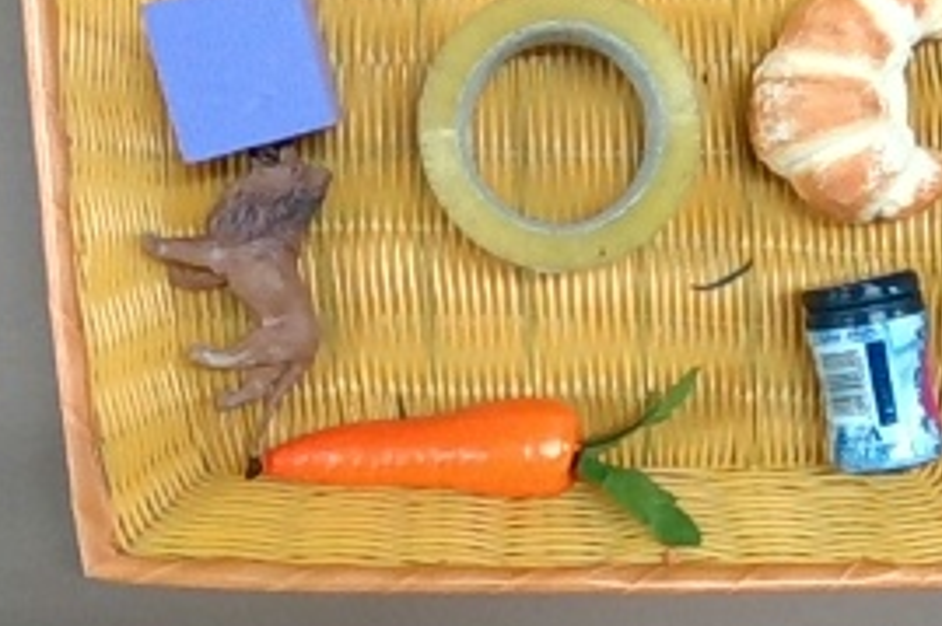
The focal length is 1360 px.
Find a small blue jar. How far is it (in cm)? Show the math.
Position in the image: (866, 326)
Edge pixels: (857, 281), (895, 469)
Apparent size = √((895 - 857)² + (469 - 281)²) = 192 px
Actual size ≈ 7.8 cm
Depth = focal length · actual size / apparent size = 1360 · 7.8 / 192 = 55.2 cm
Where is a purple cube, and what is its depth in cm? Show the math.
Position in the image: (236, 47)
Edge pixels: (163, 85), (319, 44)
Apparent size = √((319 - 163)² + (85 - 44)²) = 161 px
Actual size ≈ 6.1 cm
Depth = focal length · actual size / apparent size = 1360 · 6.1 / 161 = 51.5 cm
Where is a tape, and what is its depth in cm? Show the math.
Position in the image: (548, 15)
Edge pixels: (434, 191), (688, 64)
Apparent size = √((688 - 434)² + (191 - 64)²) = 284 px
Actual size ≈ 11.2 cm
Depth = focal length · actual size / apparent size = 1360 · 11.2 / 284 = 53.6 cm
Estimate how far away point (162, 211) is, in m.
0.569
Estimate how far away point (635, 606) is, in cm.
59.6
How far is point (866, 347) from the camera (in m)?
0.543
